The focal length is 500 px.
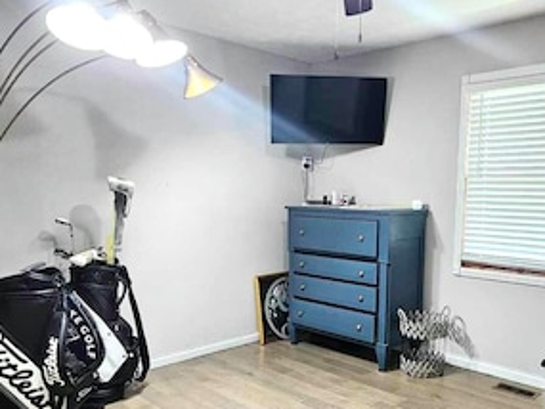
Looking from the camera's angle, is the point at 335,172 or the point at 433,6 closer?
the point at 433,6

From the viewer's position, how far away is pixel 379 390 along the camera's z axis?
2.93 metres

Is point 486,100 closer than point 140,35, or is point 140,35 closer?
point 140,35

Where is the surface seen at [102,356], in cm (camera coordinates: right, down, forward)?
(-89, 83, 273)

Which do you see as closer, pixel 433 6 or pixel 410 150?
pixel 433 6

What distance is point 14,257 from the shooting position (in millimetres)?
2984

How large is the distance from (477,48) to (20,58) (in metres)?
2.76

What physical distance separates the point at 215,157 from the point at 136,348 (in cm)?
152

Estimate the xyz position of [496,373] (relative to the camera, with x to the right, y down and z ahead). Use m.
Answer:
(1.52, 1.15, 3.08)

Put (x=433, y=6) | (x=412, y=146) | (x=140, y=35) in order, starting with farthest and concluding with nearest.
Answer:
(x=412, y=146)
(x=433, y=6)
(x=140, y=35)

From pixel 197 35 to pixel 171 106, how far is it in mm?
572

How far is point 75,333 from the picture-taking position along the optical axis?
264 centimetres

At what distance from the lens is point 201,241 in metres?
3.78

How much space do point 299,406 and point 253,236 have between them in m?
1.64

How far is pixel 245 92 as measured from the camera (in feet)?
13.2

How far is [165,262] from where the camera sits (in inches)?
141

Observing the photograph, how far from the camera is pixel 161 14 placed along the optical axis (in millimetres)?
3408

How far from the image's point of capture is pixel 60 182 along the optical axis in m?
3.15

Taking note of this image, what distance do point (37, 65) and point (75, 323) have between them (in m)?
1.46

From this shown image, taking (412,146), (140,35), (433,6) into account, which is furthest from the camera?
(412,146)

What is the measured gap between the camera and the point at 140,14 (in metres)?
2.37

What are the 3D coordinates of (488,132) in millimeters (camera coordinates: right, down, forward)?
(1473, -471, 3235)

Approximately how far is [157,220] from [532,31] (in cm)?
273
